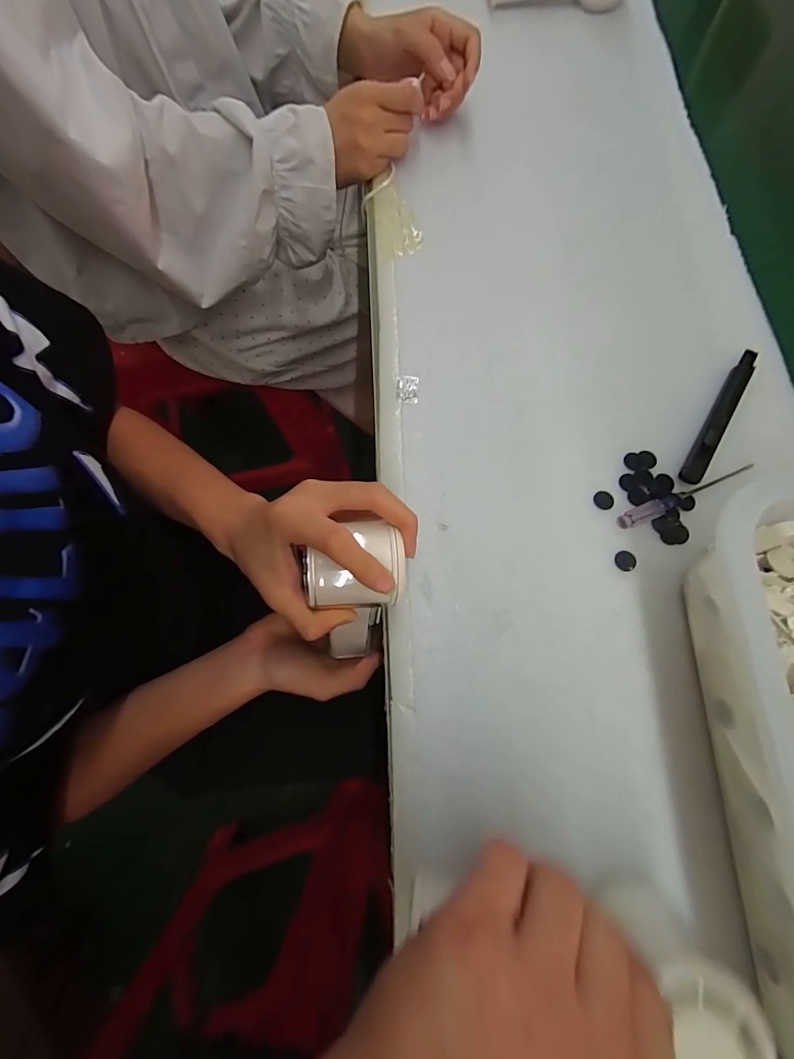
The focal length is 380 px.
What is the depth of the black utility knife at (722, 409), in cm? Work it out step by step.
Opposite edges: (752, 350), (686, 484)
Physical span parallel to the image plane ≈ 12.0 cm
Span in pixels = √((752 - 686)² + (484 - 350)²) = 149 px
Distance = focal length · physical span / span in pixels = 380 · 12.0 / 149 = 30.6 cm
